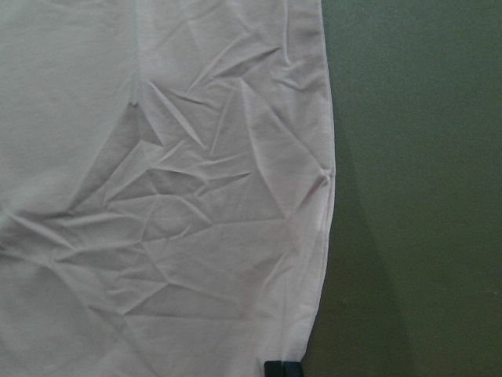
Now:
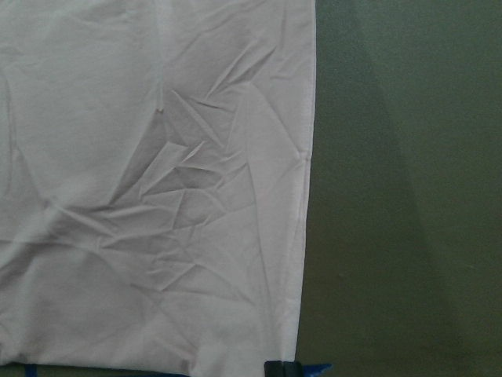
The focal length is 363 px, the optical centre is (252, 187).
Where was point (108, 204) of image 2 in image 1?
[67, 210]
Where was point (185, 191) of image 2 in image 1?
[158, 197]
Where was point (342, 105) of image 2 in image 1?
[342, 104]
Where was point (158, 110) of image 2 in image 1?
[131, 103]
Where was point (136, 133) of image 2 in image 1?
[105, 129]
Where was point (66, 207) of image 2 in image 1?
[16, 213]
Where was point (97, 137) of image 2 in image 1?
[59, 133]
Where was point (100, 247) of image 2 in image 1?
[55, 260]
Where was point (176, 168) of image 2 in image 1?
[148, 170]
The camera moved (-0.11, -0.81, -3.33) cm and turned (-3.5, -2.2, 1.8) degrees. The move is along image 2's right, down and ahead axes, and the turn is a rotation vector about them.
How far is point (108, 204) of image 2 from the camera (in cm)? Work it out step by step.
Same point in image 1: (67, 210)
Lens distortion: small
With the camera's turn undone = (67, 210) rotated by (3.5, 2.2, -1.8) degrees = (85, 193)
Disparity in x = 85 − 108 = -23 px
Pixels from centre = 85 − 252 = -167 px
Depth = (focal length × move right − pixels from centre × move ahead) ÷ disparity = (363 × (-0.11) − (-167) × (-3.33)) ÷ (-23) = (-39.93 − 556.11) ÷ (-23) = -596.04 ÷ (-23) = 25.9 cm
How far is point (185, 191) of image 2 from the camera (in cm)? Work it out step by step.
Same point in image 1: (158, 197)
Lens distortion: small
With the camera's turn undone = (158, 197) rotated by (3.5, 2.2, -1.8) degrees = (173, 178)
Disparity in y = 178 − 191 = -13 px
Pixels from centre = 178 − 187 = -9 px
Depth = (focal length × move down − pixels from centre × move ahead) ÷ disparity = (363 × (-0.81) − (-9) × (-3.33)) ÷ (-13) = (-294.03 − 29.97) ÷ (-13) = -324 ÷ (-13) = 24.9 cm
